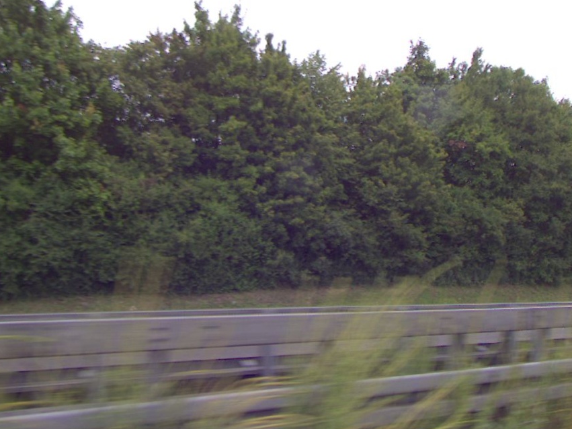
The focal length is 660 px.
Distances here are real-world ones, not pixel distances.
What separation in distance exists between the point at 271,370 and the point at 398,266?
103 ft

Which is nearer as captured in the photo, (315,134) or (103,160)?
(103,160)

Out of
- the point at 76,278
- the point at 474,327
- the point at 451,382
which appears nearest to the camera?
the point at 451,382

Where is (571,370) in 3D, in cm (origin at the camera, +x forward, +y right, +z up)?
(471, 203, -107)

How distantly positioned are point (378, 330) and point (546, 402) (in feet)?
4.34

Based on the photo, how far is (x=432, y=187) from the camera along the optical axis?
3590 centimetres

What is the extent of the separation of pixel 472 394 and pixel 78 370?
286 cm

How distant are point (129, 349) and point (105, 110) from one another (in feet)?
87.6

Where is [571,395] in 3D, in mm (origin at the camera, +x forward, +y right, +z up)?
(4684, 2021, -1232)

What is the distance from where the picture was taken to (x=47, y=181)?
25.0 meters

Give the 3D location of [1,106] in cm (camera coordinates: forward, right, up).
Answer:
(2440, -1053, 381)

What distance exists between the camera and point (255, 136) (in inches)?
1196

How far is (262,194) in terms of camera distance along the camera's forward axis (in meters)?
30.8

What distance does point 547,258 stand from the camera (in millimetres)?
40922

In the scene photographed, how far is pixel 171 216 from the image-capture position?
2809cm

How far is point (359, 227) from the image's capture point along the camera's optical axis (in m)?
33.1

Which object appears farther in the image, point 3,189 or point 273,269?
point 273,269

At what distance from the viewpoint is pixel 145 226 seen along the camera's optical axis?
89.8 ft

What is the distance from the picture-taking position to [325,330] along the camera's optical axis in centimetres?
412

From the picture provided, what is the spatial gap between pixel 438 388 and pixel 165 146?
1008 inches

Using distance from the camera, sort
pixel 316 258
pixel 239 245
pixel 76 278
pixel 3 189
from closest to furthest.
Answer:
pixel 3 189 < pixel 76 278 < pixel 239 245 < pixel 316 258

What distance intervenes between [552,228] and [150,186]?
25405mm
